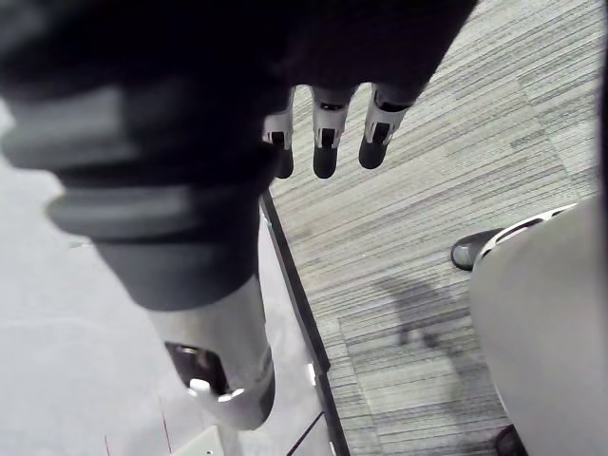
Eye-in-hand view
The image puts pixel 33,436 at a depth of 224 millimetres.
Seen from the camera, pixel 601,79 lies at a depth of 485 millimetres.
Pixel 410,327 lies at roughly 584 millimetres from the camera.
